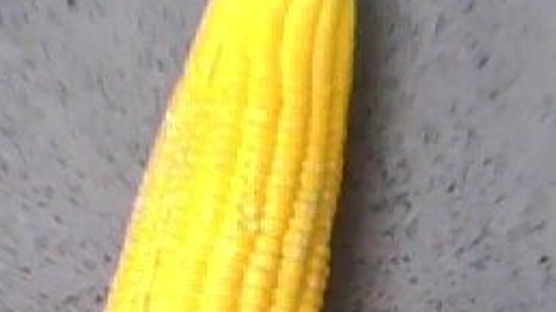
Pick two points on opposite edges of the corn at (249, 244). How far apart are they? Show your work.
Real size ≈ 4.8 cm
Endpoints: (132, 221), (327, 260)
Apparent size = √((327 - 132)² + (260 - 221)²) = 199 px
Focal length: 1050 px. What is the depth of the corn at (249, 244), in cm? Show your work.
Distance from the camera = focal length · real size / apparent size = 1050 · 4.8 / 199 = 25.3 cm
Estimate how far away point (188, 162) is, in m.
0.256
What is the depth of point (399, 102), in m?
0.302
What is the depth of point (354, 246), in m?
0.286
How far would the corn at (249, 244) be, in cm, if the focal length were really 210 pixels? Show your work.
Distance from the camera = focal length · real size / apparent size = 210 · 4.8 / 199 = 5.1 cm
